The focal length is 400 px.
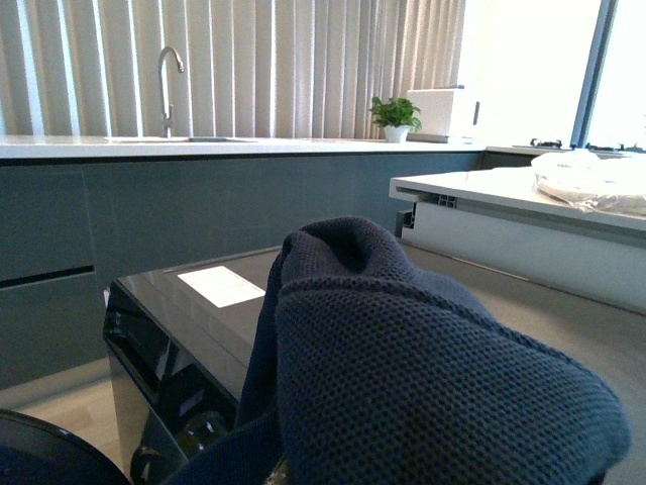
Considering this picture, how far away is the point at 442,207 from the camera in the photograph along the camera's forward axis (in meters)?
0.794

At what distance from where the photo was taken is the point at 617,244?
581 mm

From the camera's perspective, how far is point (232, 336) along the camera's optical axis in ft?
1.380

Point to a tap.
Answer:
(165, 89)

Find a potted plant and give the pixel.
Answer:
(396, 113)

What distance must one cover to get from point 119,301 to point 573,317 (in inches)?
23.11

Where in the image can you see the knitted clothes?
[424, 375]

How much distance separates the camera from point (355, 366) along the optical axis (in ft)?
0.214

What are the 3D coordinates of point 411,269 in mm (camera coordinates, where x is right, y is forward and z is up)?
(17, 77, -4)

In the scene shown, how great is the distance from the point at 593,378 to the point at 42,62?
2.006 m

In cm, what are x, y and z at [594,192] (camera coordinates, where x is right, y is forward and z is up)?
(40.8, 60.1, 8.3)

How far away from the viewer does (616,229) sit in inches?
22.81

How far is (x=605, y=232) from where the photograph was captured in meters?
0.590

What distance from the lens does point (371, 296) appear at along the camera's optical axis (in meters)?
0.066

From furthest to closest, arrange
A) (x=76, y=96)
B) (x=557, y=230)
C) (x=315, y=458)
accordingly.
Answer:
(x=76, y=96), (x=557, y=230), (x=315, y=458)

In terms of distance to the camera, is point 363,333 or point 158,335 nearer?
point 363,333

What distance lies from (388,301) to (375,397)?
0.60 inches

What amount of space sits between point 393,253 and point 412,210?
31.38 inches

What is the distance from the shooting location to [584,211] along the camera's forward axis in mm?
592

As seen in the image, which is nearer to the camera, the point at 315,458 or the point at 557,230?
the point at 315,458

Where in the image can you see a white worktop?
(485, 186)
